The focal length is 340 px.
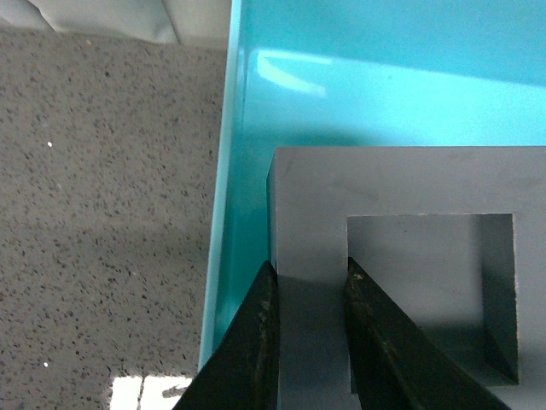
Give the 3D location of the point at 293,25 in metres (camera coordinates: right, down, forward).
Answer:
(0.013, -0.117, 0.215)

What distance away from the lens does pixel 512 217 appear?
97 millimetres

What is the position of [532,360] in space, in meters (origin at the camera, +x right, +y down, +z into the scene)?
(0.073, 0.042, 0.095)

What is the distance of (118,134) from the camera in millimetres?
219

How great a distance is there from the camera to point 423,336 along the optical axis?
68 mm

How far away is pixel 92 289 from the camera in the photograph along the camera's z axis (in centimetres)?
20.0

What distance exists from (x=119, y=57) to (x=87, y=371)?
0.20 meters

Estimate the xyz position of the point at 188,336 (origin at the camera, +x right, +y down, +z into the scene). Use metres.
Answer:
(-0.050, 0.075, 0.202)

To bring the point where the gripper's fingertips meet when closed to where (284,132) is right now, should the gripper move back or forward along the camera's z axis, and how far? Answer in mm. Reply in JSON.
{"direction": "forward", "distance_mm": 129}

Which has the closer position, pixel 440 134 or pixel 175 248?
pixel 175 248

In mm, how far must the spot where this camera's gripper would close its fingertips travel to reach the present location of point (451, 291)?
47

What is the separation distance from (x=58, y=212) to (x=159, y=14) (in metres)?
0.14

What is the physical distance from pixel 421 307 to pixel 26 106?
9.82 inches

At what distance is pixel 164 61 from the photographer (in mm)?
232

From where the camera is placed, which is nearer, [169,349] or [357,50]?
[169,349]

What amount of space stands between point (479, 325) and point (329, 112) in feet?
0.56

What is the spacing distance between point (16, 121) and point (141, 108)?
76 millimetres

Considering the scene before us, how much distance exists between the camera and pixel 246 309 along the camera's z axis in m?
0.08

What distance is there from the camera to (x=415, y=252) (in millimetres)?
106

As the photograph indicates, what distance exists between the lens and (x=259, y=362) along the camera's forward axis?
63 mm

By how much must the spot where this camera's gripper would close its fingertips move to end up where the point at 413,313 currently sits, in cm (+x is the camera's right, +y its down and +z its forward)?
(3.4, 1.4, 0.4)

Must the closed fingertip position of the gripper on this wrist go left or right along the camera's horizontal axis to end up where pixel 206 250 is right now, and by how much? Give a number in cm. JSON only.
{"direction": "left", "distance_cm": 5.1}

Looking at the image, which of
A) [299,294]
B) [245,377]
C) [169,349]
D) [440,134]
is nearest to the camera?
[245,377]

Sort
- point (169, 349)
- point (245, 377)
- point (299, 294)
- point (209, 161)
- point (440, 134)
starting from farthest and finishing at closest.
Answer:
point (440, 134), point (209, 161), point (169, 349), point (299, 294), point (245, 377)

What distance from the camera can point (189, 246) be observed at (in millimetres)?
212

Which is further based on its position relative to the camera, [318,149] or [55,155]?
[55,155]

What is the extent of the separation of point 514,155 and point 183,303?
0.18 metres
